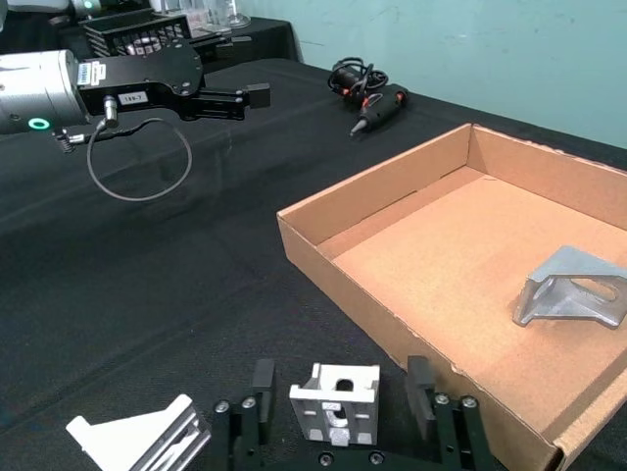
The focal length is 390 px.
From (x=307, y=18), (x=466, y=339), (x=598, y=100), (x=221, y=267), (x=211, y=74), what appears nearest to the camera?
(x=466, y=339)

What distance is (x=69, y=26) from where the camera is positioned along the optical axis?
42.94 inches

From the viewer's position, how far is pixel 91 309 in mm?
273

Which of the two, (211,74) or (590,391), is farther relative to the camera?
(211,74)

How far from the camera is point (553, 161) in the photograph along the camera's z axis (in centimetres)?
29.4

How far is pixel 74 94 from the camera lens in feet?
0.958

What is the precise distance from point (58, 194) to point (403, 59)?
2.575 feet

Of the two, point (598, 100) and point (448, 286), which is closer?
point (448, 286)

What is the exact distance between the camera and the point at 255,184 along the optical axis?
38.6 centimetres

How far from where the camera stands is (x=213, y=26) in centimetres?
119.7

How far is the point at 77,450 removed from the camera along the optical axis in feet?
0.632

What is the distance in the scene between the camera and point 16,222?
0.383m

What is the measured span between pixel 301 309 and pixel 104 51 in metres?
1.023

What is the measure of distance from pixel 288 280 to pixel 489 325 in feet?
0.429

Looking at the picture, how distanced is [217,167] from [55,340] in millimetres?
234

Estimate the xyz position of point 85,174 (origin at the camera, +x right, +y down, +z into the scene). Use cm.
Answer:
(-26.9, -7.4, 45.4)

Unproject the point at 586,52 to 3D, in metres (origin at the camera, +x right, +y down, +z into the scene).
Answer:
(0.421, -0.283, 0.588)

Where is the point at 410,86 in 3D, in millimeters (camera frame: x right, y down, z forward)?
(236, -359, 922)

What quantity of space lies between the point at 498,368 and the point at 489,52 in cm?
70.5

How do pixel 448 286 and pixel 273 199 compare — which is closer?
pixel 448 286

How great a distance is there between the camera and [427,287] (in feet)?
0.818

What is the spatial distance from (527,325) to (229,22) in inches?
52.29

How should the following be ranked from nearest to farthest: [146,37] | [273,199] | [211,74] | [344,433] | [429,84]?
[344,433], [273,199], [211,74], [429,84], [146,37]
